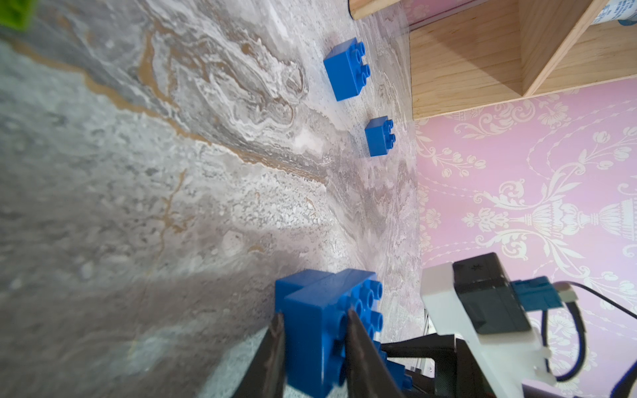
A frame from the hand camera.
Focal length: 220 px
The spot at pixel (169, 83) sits 0.076m from the camera.
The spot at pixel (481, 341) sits 0.125m from the camera.
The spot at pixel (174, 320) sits 0.075m from the camera.
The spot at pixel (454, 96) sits 0.500m from the camera.
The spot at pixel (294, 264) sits 0.131m from the camera.
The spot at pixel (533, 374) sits 0.129m from the camera.
